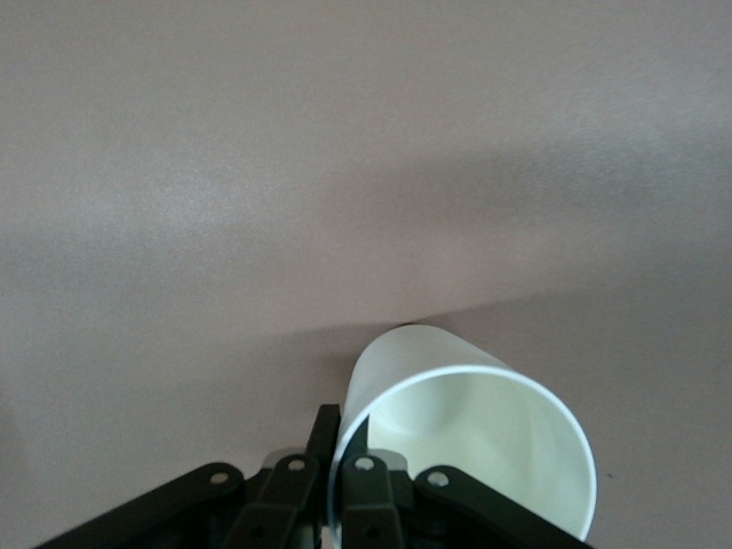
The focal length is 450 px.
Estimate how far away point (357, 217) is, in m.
0.191
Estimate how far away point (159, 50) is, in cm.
18.1
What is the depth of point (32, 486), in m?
0.219
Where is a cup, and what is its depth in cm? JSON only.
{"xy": [440, 403], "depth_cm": 20.7}
